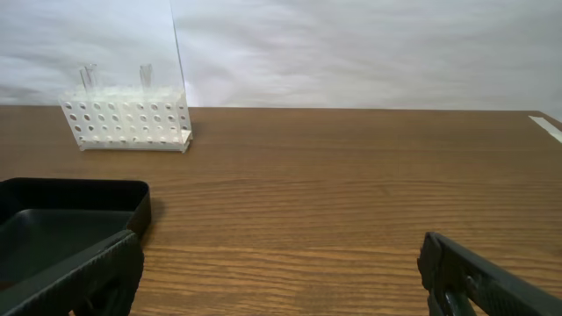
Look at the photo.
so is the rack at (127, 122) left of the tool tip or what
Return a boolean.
true
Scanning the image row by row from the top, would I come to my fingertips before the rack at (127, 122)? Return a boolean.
False.
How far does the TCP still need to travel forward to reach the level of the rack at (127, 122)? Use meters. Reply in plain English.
It's 0.345 metres.
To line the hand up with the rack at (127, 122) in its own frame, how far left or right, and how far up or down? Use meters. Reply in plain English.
Shift 0.244 metres to the left and 0.086 metres down.
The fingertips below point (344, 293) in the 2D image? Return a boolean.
False.
